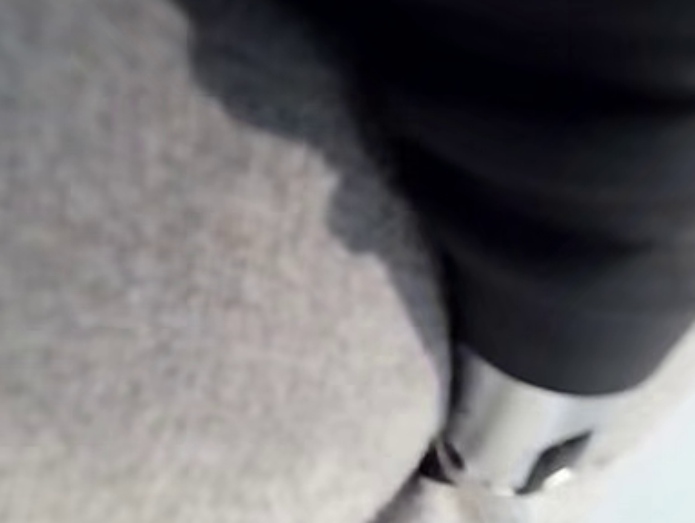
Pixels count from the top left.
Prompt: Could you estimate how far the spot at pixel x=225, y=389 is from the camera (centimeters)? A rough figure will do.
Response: 6cm.

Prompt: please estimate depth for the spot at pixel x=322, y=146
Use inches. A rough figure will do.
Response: 3in.

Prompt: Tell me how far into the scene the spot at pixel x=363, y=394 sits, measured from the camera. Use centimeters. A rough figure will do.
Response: 7cm.

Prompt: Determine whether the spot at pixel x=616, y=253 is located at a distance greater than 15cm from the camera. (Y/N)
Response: N.

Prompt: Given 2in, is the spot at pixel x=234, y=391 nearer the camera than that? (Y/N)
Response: N.

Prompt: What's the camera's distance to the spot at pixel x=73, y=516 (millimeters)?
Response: 57mm.

